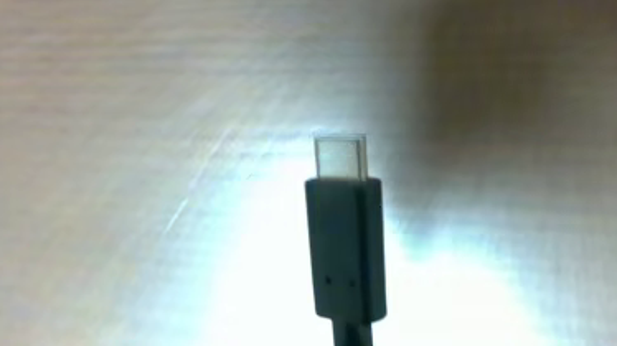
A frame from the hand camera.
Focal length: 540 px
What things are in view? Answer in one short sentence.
A cable with a rectangular metal plug is in view against a blurry, shiny surface.
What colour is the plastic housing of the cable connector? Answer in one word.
Black
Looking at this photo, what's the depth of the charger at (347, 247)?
89 millimetres
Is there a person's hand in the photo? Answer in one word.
No
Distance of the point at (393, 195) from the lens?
130 millimetres
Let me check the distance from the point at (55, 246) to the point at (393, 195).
102 millimetres
